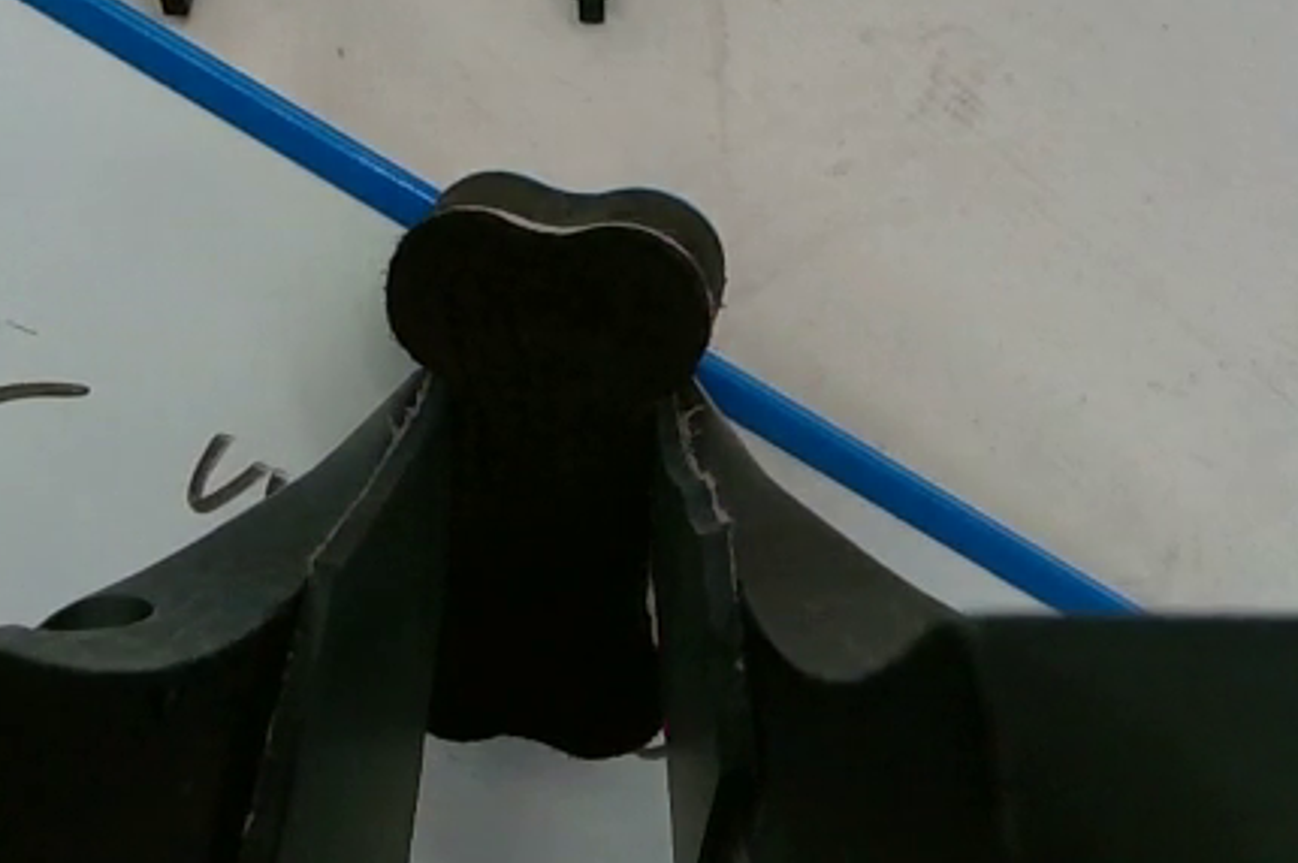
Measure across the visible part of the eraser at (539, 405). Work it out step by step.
Actual span ≈ 6.9 cm
Edge pixels: (498, 733), (566, 194)
Span in the image = √((566 - 498)² + (733 - 194)²) = 543 px
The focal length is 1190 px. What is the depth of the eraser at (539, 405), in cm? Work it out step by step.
Distance = focal length · actual span / span in the image = 1190 · 6.9 / 543 = 15.1 cm
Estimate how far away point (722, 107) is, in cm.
38.1
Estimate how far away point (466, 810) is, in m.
0.185
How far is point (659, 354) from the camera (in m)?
0.134
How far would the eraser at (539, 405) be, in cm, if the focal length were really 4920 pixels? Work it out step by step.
Distance = focal length · actual span / span in the image = 4920 · 6.9 / 543 = 62.5 cm
